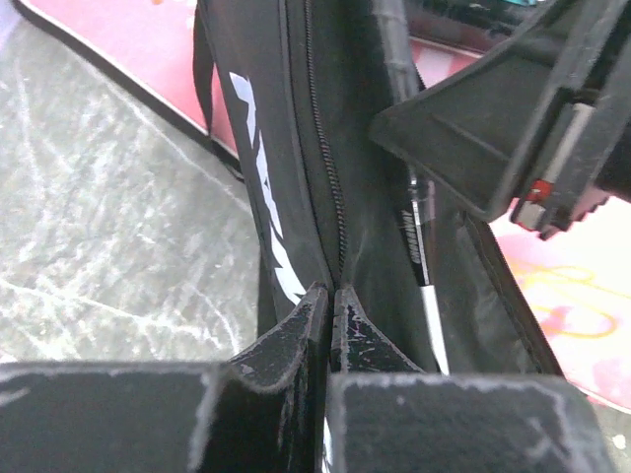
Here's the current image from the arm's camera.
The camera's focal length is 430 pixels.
farther of the point at [385, 304] and the point at [243, 238] = point at [243, 238]
nearer of the point at [72, 219] and the point at [558, 258] = point at [558, 258]
the point at [59, 326] z-depth (centimetres) = 37.0
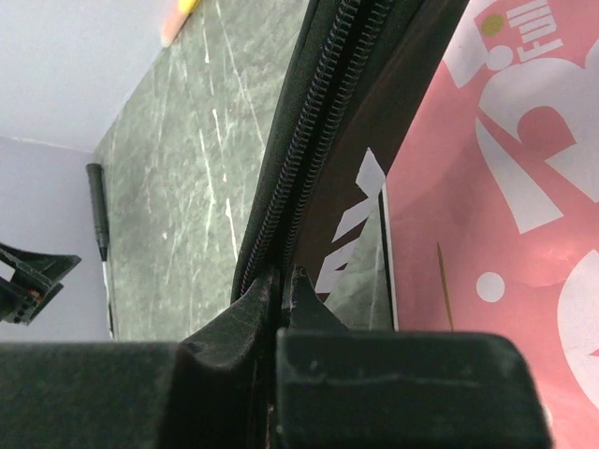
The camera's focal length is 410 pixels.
farther of the point at [314, 258] and the point at [183, 37] = point at [183, 37]
nearer of the point at [212, 341] and the point at [399, 313] = point at [212, 341]
the point at [72, 83] z-depth (centimetres) = 65.8
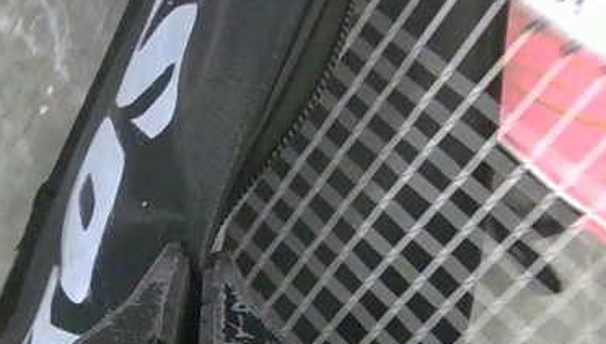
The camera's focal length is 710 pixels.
nearer of the point at [204, 114] and the point at [585, 111] = point at [204, 114]
the point at [600, 141] z-depth (centimetres) = 35.0
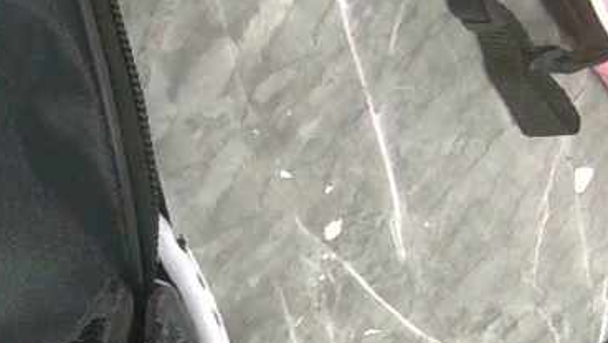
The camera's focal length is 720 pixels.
nearer of the point at [66, 30] and the point at [432, 114] = point at [66, 30]
the point at [435, 304] z-depth (centimetres) = 28.7
